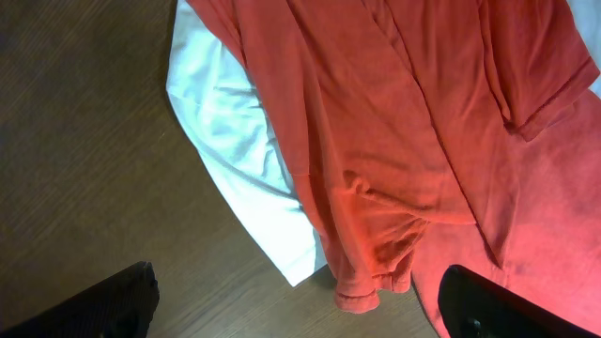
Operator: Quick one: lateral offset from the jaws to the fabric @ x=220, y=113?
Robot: left by 68 mm
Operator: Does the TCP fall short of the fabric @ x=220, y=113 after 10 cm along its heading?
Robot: yes
